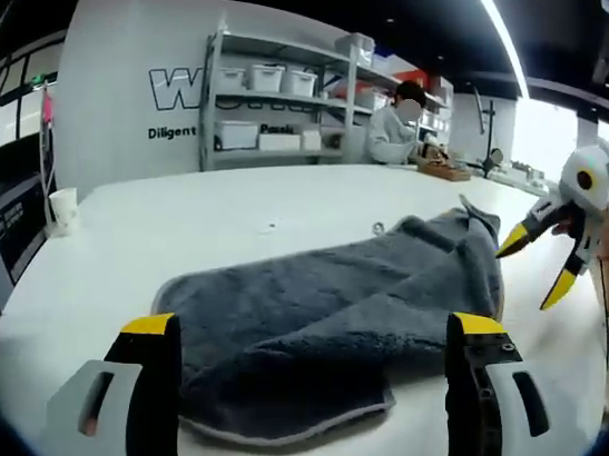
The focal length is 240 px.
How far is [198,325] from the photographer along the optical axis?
183mm

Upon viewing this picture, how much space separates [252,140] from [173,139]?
865mm

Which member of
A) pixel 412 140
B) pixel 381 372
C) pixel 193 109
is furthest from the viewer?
pixel 193 109

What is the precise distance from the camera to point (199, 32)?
169.2cm

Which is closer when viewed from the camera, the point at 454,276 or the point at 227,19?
the point at 454,276

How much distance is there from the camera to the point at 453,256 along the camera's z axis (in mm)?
295

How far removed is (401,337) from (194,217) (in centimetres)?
41.5

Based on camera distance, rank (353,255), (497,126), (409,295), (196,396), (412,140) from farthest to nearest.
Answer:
(497,126) → (412,140) → (353,255) → (409,295) → (196,396)

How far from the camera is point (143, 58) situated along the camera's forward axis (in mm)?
1486

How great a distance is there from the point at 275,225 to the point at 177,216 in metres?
0.21

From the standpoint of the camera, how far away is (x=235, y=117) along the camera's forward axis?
92.43 inches

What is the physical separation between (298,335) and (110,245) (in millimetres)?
355

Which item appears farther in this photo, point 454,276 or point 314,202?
point 314,202

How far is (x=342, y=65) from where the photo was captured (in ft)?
7.74

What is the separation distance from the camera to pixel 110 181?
70.19 inches

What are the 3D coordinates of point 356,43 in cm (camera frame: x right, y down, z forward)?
(61.8, -220.8, 215.8)

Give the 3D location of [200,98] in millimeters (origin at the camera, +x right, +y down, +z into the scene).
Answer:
(-1110, -1347, 2050)

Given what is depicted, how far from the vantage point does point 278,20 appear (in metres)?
2.06

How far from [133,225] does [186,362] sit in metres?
0.35

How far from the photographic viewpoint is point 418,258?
1.026 feet

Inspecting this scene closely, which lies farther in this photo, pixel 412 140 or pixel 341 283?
pixel 412 140

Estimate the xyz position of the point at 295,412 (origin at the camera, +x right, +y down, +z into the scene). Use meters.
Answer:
(-0.007, 0.118, 0.117)

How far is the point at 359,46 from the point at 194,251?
2.99 meters
